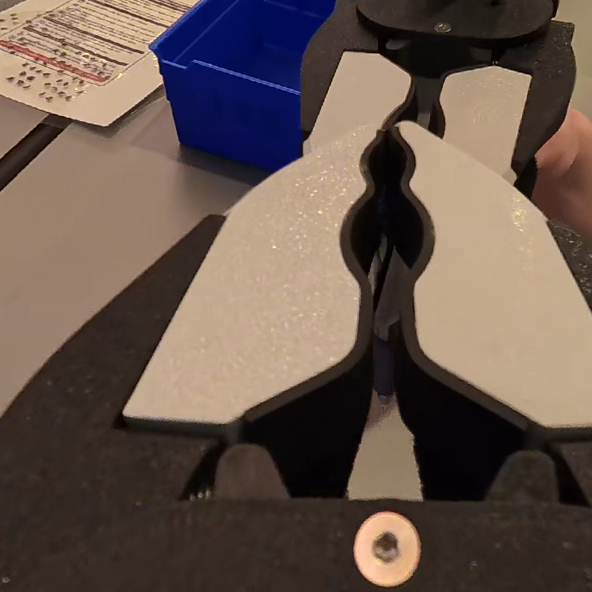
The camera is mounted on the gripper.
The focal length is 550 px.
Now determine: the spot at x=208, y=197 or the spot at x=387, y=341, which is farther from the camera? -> the spot at x=208, y=197
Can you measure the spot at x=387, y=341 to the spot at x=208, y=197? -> 32.4 cm
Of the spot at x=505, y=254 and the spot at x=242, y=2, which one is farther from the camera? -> the spot at x=242, y=2
